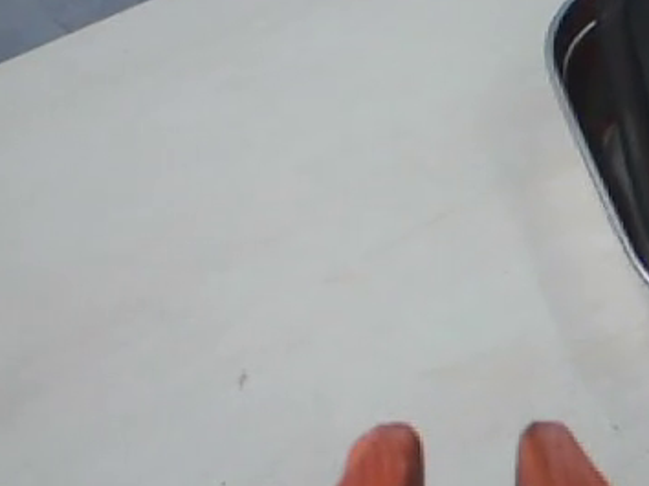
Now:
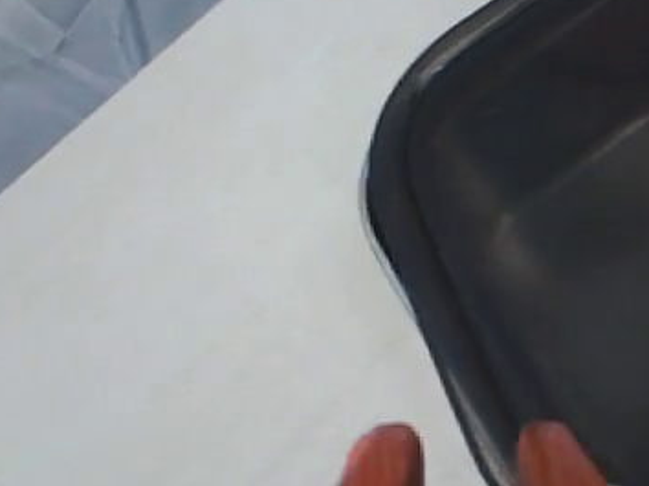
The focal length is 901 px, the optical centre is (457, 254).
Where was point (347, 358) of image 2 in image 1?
[474, 182]
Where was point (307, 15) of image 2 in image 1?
out of view
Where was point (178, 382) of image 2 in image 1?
[325, 164]
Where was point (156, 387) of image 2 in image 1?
[305, 163]
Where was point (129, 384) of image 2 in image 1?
[282, 155]
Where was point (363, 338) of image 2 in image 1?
[491, 171]
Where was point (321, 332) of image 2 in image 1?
[456, 158]
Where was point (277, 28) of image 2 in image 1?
out of view
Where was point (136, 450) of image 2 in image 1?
[278, 204]
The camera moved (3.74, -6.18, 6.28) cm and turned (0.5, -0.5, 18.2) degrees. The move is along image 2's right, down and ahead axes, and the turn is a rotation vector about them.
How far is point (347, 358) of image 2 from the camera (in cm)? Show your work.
Match in image 1: (474, 182)
Lens distortion: small
Without the rotation = (474, 182) rotated by (-0.5, 0.5, -18.2) degrees = (460, 187)
Disparity in y = 187 - 358 = -171 px
Pixels from centre = 187 - 254 = -67 px
Depth = (focal length * move down - pixels from centre * move ahead) / disparity = (901 * (-6.18) - (-67) * 6.28) / (-171) = (-5568.18 - (-420.76)) / (-171) = -5147.42 / (-171) = 30.1 cm
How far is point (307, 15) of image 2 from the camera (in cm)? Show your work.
Match in image 1: out of view, so can't triangulate
Depth by eye: about 39.4 cm
